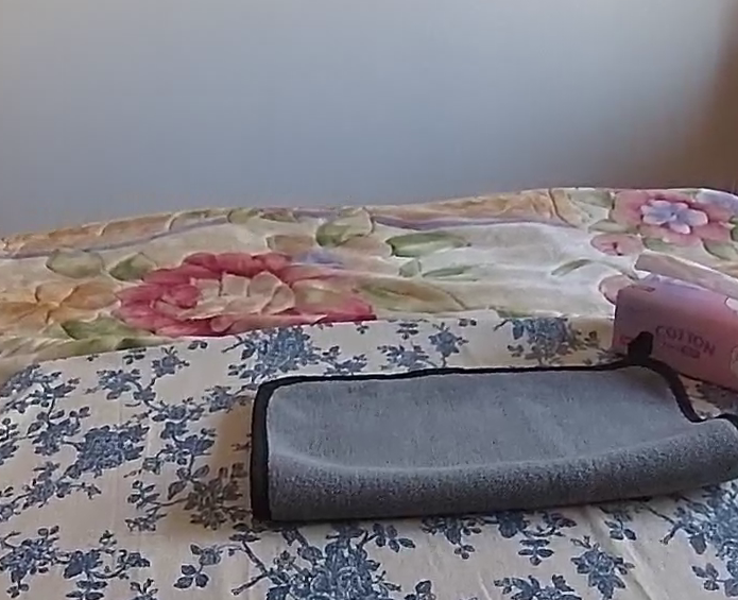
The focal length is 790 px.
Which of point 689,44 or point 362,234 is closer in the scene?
point 362,234

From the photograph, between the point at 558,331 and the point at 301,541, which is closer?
the point at 301,541

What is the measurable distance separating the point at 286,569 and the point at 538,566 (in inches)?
4.92

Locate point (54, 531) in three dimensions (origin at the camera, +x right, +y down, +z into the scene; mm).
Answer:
(-171, 122, 392)

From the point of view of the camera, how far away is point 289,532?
1.299 feet

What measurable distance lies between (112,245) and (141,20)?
89.4 centimetres

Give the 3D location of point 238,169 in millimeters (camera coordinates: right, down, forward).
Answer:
(-294, -305, 1792)

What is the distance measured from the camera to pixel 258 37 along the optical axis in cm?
169.9

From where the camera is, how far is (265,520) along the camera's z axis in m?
0.41

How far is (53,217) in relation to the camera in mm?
1757

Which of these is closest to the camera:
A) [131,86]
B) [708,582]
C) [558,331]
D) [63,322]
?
[708,582]

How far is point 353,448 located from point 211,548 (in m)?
0.11

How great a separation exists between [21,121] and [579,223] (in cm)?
127.2

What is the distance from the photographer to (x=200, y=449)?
18.92 inches

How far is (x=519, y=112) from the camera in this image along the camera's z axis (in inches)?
72.39

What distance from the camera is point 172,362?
616 mm

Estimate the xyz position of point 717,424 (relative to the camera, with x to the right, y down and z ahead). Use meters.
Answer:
(0.207, 0.066, 0.433)

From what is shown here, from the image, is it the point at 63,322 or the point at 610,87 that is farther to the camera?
the point at 610,87

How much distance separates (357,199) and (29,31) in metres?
0.86

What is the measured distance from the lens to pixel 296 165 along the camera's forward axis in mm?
1809

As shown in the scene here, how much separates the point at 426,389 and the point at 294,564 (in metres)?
0.20

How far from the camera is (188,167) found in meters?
1.77

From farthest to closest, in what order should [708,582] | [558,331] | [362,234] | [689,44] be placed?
[689,44] → [362,234] → [558,331] → [708,582]
